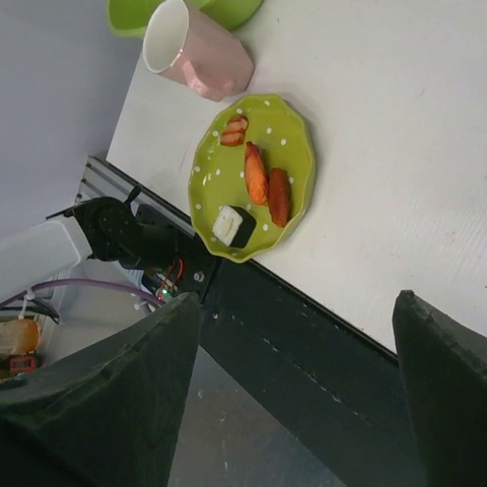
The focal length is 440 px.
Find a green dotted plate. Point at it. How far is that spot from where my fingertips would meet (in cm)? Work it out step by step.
Where the fingertips would meet: at (297, 299), depth: about 14.9 cm
Green dotted plate: at (277, 134), depth: about 50.2 cm
Forward = object depth - fingertip depth = 50.2 - 14.9 = 35.3 cm
Right of the fingertips: about -2.6 cm
Down from the fingertips: about -14.7 cm
Straight-line distance = sqrt(forward^2 + right^2 + down^2) = sqrt(35.3^2 + (-2.6)^2 + (-14.7)^2) = 38.3 cm
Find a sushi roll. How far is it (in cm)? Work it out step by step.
Pixel: (232, 228)
Opposite edges: (226, 245), (241, 208)
Size in pixels = sqrt((241 - 226)^2 + (245 - 208)^2) = 40 px
Real size: about 4.6 cm
Distance = focal length * real size / size in pixels = 440 * 4.6 / 40 = 50.6 cm
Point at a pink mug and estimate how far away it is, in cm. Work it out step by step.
Pixel: (194, 53)
Opposite edges: (147, 26), (250, 76)
Size in pixels = sqrt((250 - 147)^2 + (76 - 26)^2) = 114 px
Real size: about 12.8 cm
Distance = focal length * real size / size in pixels = 440 * 12.8 / 114 = 49.4 cm
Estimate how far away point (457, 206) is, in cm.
38.0
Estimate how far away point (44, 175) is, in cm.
75.6
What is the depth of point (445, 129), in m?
0.391
